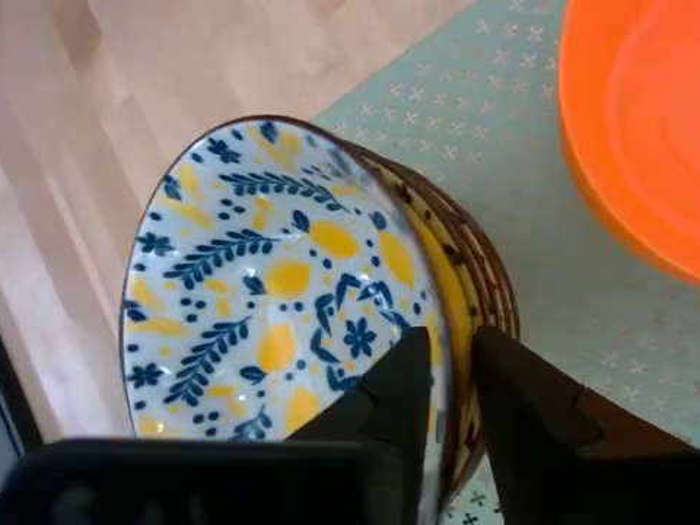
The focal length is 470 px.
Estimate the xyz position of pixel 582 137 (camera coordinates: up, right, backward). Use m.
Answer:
(0.033, 0.061, -0.119)

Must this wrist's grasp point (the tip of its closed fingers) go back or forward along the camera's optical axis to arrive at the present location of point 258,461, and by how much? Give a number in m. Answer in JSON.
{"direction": "back", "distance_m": 0.072}

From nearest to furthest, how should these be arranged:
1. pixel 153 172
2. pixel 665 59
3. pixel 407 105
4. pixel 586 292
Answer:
1. pixel 665 59
2. pixel 586 292
3. pixel 407 105
4. pixel 153 172

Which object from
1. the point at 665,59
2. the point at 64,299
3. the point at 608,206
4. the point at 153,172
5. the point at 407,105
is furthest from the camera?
the point at 64,299

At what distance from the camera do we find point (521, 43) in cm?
20.0

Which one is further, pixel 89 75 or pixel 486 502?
pixel 89 75

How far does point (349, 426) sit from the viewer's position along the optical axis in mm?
62

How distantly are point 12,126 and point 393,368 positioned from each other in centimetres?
61.5

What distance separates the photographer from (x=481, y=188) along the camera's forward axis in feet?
0.679

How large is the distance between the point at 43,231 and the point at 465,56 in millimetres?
493

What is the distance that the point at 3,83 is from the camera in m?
0.549

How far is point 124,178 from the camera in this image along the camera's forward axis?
480 mm

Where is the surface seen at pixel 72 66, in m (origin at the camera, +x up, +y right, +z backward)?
(0.199, -0.281, -0.507)

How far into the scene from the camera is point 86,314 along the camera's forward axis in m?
0.503

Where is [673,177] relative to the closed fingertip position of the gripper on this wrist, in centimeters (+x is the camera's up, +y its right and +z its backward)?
(4.8, 8.3, -3.4)

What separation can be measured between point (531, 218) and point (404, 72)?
0.091 m

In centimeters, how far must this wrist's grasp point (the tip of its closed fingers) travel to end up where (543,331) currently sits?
10.9

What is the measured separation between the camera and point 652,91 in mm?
146

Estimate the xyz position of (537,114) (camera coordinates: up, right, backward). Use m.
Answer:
(0.064, 0.081, -0.197)

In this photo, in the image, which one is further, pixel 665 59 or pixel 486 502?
pixel 486 502

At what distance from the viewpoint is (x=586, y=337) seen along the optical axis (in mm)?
190

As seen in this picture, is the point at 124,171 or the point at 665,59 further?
the point at 124,171

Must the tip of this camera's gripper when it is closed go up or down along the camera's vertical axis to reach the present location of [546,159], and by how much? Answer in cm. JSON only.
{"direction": "up", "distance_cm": 6.4}

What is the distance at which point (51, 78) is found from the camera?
1.702 ft

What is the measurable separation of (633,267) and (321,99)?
28.7 cm

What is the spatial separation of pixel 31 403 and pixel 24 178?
241 mm

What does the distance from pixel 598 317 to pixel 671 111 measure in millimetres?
84
